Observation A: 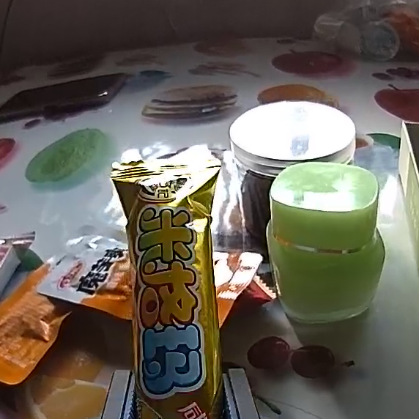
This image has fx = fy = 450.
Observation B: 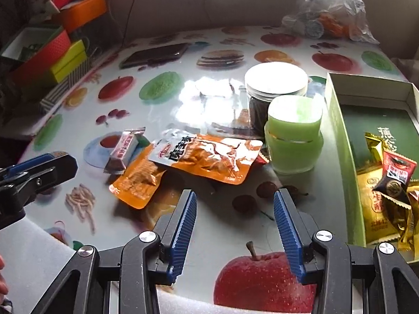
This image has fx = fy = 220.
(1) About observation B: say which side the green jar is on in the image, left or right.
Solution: right
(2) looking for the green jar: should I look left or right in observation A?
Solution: right
